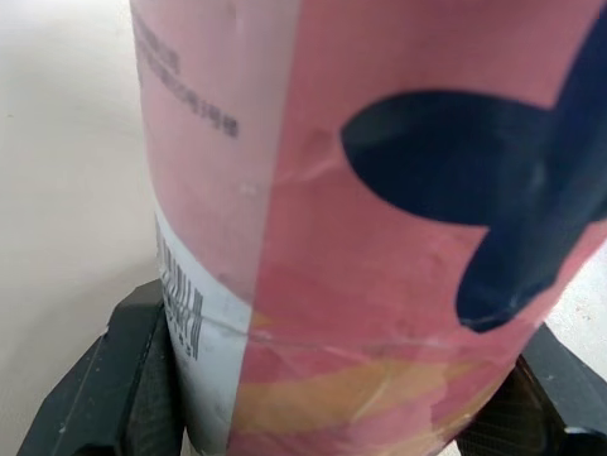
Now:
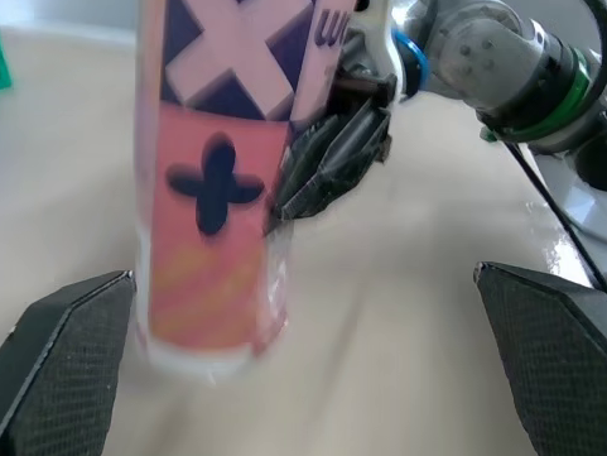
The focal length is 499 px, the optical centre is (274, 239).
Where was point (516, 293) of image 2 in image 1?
on the gripper
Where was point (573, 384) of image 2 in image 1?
on the gripper
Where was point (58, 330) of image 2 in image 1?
on the gripper
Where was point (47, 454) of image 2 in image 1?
on the gripper
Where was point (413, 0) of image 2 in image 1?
out of view
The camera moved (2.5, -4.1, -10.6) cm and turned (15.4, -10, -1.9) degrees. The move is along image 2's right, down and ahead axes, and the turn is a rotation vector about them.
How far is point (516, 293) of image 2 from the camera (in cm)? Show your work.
In image 1: it moves with the camera, so can't triangulate
Estimated depth ≈ 8.5 cm
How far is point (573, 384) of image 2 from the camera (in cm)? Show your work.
In image 1: it moves with the camera, so can't triangulate
Estimated depth ≈ 7.0 cm
